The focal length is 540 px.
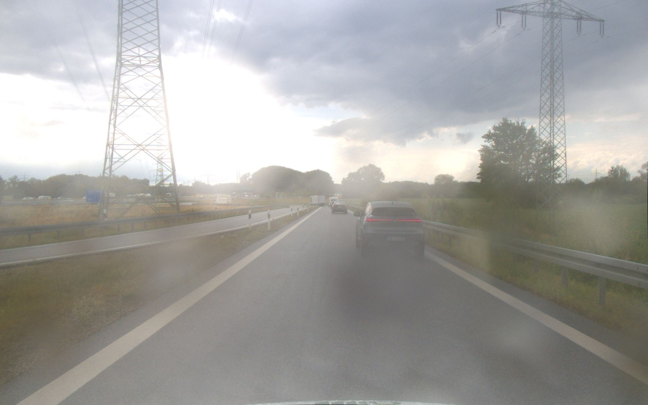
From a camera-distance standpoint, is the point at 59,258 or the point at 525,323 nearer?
the point at 525,323

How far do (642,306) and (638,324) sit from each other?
0.50 metres

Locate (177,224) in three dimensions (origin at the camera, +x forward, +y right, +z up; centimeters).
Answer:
(4023, -1121, -179)

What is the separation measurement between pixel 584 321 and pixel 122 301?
6.72m

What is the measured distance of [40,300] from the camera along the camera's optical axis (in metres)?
9.84

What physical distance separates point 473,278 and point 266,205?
1898cm

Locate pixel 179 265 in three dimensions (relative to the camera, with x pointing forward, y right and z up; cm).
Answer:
(1333, -366, -155)

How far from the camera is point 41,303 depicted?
9.15 m

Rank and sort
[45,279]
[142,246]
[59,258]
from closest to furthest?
[45,279], [59,258], [142,246]

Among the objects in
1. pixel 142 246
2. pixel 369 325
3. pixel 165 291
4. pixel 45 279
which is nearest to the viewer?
pixel 369 325

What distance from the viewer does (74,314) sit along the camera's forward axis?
25.1 feet

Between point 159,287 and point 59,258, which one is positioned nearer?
point 159,287

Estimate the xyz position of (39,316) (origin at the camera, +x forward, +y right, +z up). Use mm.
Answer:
(7561, -4023, -1543)

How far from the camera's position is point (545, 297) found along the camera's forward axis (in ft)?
29.8

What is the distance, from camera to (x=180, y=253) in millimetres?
16289

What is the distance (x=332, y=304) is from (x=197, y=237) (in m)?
15.5

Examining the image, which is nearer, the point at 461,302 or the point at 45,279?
the point at 461,302

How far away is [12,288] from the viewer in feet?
33.0

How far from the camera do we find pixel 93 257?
580 inches

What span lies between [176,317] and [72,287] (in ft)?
14.4

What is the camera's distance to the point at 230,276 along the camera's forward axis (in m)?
10.9

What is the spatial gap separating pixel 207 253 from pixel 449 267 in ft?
24.1

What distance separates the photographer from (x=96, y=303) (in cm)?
803
